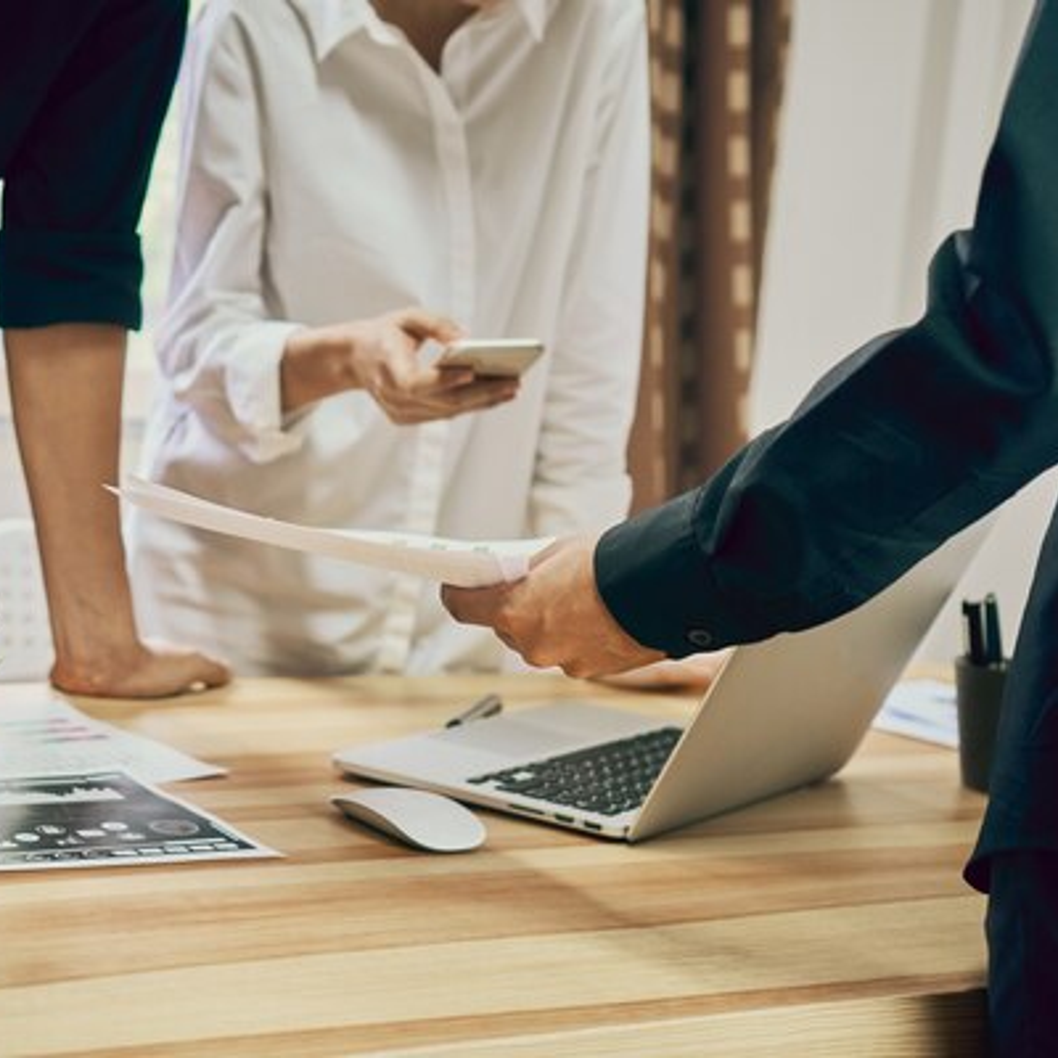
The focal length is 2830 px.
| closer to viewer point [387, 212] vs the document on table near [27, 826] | The document on table near [27, 826]. |
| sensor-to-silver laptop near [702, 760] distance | 1.50 m. |
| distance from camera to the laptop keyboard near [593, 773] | 1.63 m. |
